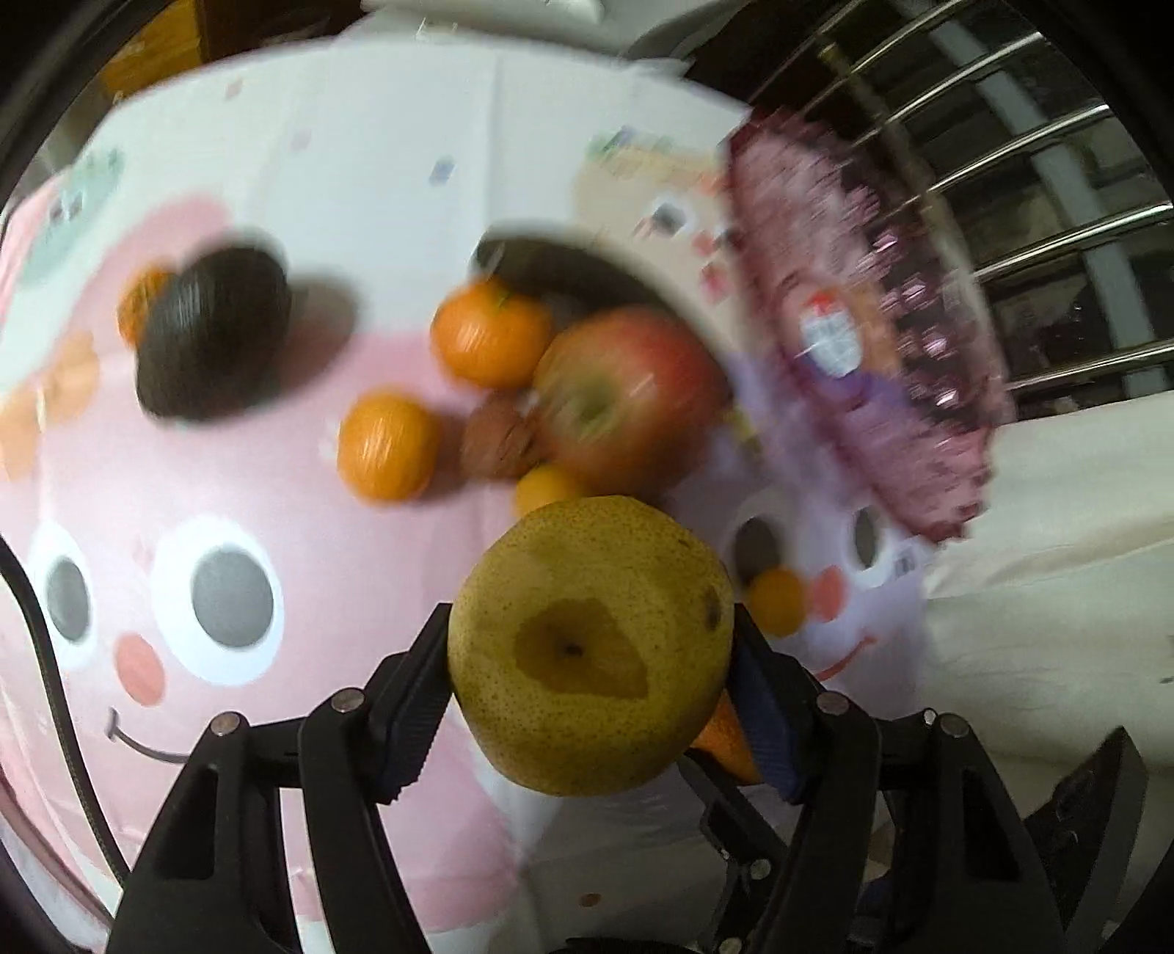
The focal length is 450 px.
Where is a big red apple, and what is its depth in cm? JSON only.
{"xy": [633, 395], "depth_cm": 13.0}
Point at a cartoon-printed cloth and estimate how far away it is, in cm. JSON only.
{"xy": [373, 160], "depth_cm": 16.6}
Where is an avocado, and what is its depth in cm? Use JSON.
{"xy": [213, 336], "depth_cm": 10.6}
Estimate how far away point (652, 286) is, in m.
0.178
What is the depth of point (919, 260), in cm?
24.7
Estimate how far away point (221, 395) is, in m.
0.127
